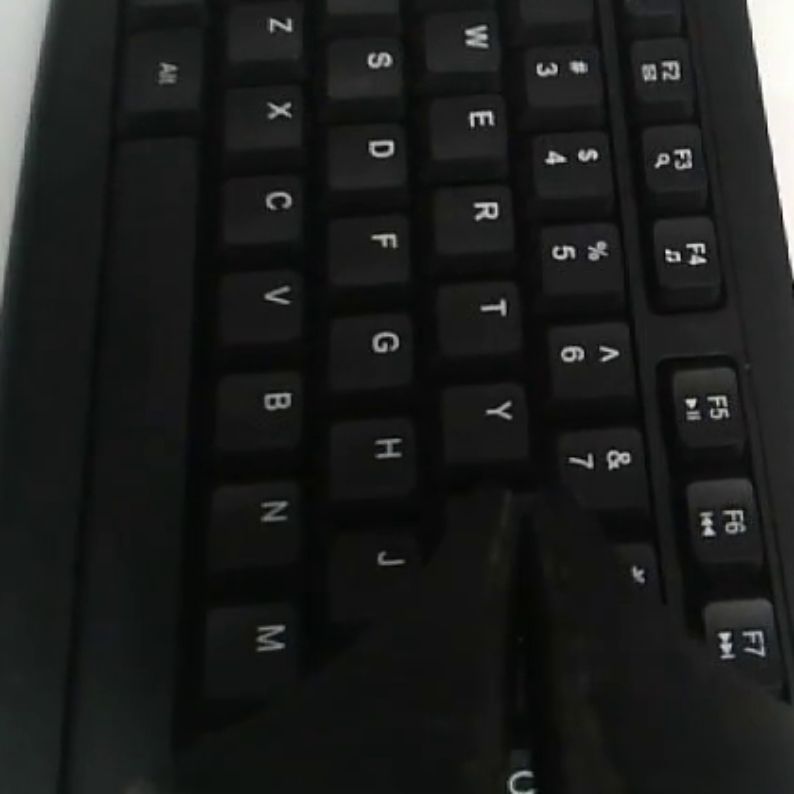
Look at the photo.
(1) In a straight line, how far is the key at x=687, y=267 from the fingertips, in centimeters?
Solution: ~7.0 centimeters
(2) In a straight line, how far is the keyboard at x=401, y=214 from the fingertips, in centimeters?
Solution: ~7.9 centimeters
